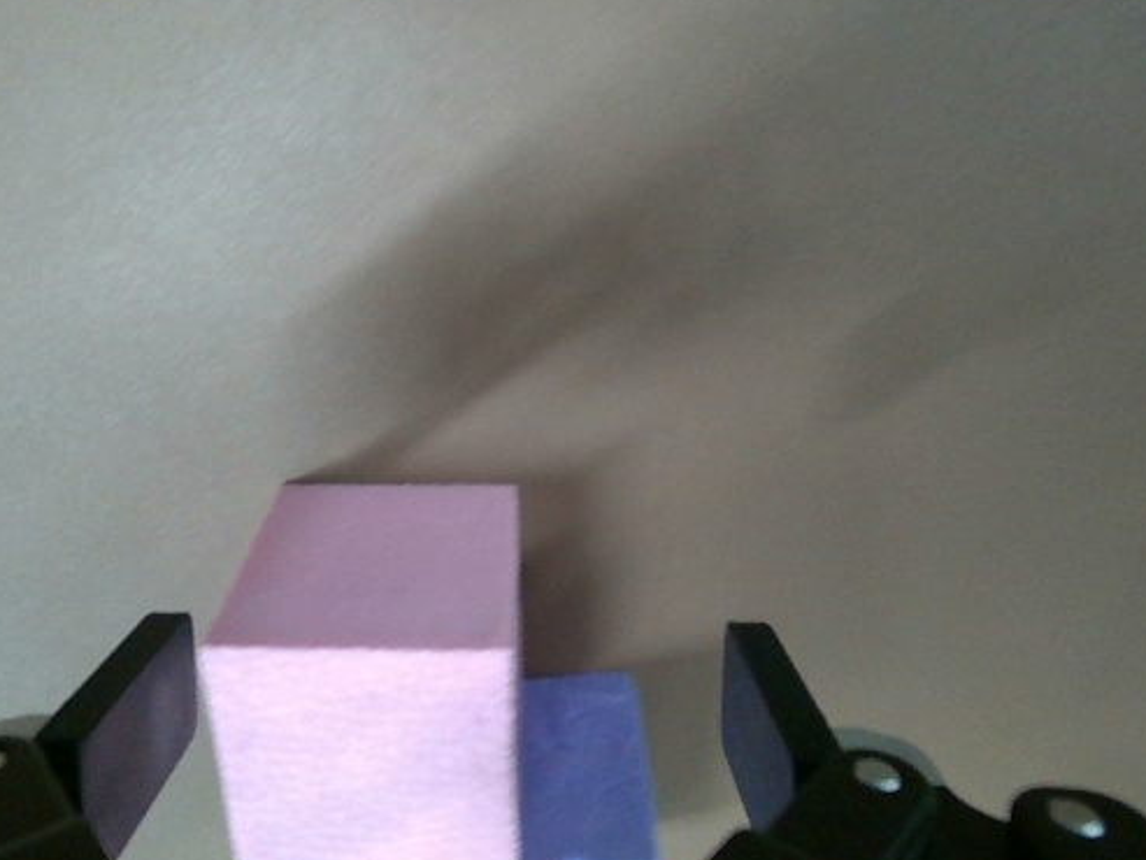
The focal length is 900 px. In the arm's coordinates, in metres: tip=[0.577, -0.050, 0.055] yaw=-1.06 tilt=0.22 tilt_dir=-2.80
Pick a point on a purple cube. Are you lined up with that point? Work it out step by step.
Purple cube: at (375, 691)
Going straight down, the gripper lands at: (464, 635)
Offset right in the picture: about -0.017 m
Offset up in the picture: about -0.008 m
Picture right, in the arm's axes = (cos(yaw), sin(yaw)) = (cos(-1.06), sin(-1.06)) = (0.489, -0.872)
Picture up, in the arm's axes = (-sin(yaw), cos(yaw)) = (0.872, 0.489)
Move = offset right * picture right + offset up * picture up = -0.017 * (0.489, -0.872) + (-0.008) * (0.872, 0.489) = (-0.015, 0.011) m
New position = tip + move = (0.577, -0.050) + (-0.015, 0.011) = (0.562, -0.039) m
Distance to move = sqrt((-0.015)^2 + 0.011^2) = 0.019 m
Lined up (within 0.02 m)? 0.019 < 0.02, so yes
